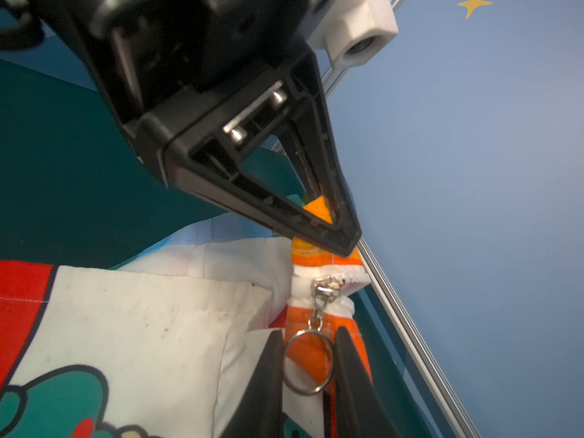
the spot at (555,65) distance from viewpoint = 14.6 inches
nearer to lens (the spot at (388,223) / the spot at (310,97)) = The spot at (310,97)
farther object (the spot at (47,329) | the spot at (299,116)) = The spot at (47,329)
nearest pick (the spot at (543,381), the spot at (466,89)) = The spot at (543,381)
